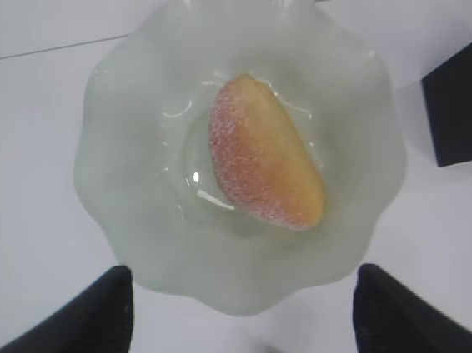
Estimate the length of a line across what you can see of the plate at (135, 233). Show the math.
True span ≈ 22.3 cm
Edge pixels: (76, 157), (405, 157)
Span in pixels = 405 - 76 = 329 px
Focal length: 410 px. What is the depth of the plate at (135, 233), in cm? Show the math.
Depth = focal length · true span / span in pixels = 410 · 22.3 / 329 = 27.8 cm
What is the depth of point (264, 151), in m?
0.266
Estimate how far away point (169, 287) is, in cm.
29.1
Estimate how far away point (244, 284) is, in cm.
31.0
